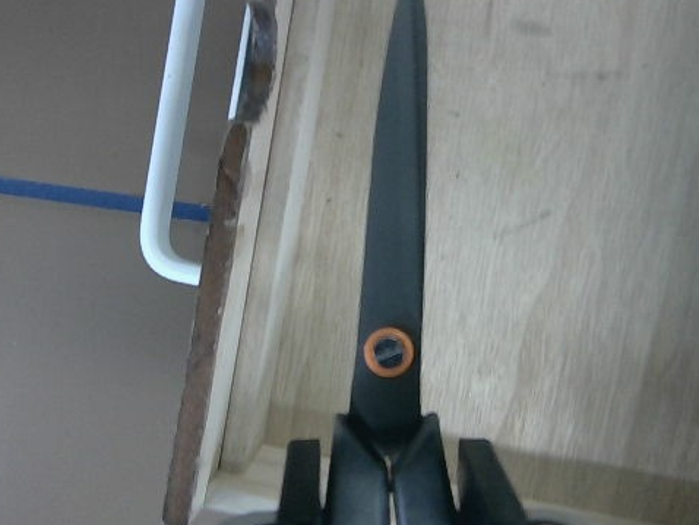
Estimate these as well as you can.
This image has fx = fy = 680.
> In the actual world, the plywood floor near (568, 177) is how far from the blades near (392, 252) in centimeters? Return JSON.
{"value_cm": 16.2}
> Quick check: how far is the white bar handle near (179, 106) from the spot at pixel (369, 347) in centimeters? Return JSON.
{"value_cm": 15.6}
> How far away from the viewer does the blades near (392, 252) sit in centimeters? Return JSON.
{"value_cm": 14.9}
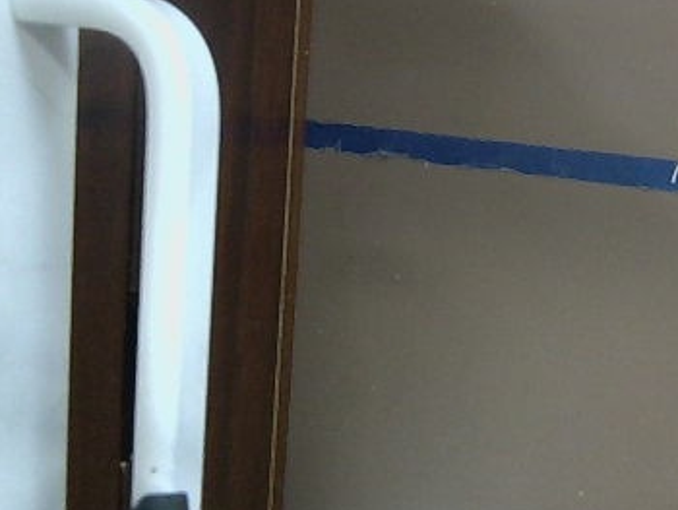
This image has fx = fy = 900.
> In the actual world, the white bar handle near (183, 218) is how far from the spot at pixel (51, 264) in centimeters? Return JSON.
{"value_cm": 3.4}
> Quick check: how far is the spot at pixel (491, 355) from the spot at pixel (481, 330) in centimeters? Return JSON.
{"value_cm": 0.9}
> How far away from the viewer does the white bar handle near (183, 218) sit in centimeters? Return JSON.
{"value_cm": 14.4}
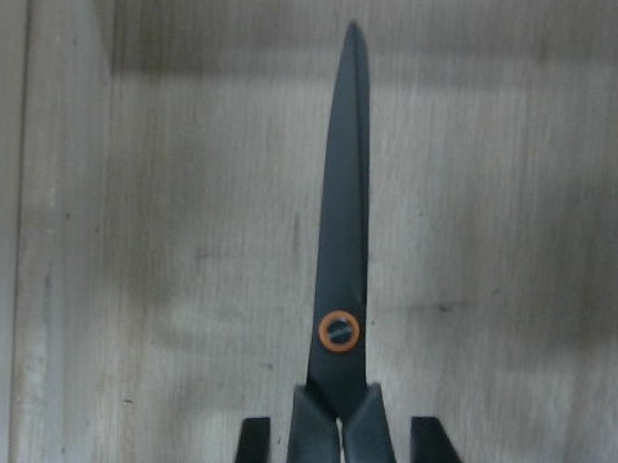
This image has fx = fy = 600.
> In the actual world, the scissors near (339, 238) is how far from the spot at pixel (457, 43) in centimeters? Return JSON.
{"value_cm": 8.5}
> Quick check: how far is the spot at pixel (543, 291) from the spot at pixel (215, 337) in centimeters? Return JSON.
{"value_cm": 11.0}
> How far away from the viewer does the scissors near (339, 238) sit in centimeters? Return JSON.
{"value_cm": 15.5}
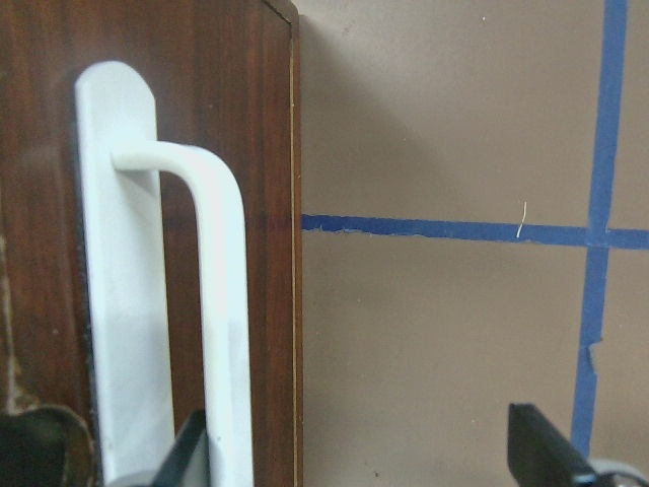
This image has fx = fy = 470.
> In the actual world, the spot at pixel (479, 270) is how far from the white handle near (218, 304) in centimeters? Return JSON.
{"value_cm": 17.3}
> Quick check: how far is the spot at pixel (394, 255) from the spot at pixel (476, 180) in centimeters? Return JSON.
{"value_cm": 6.1}
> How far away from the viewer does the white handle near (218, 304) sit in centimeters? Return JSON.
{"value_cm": 12.2}
